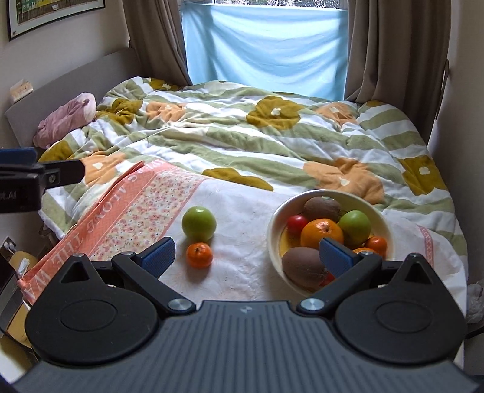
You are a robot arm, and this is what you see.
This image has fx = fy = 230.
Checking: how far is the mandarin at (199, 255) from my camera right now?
29.5 centimeters
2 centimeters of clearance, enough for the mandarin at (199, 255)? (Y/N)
N
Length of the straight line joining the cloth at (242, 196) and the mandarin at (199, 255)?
15.4 centimeters
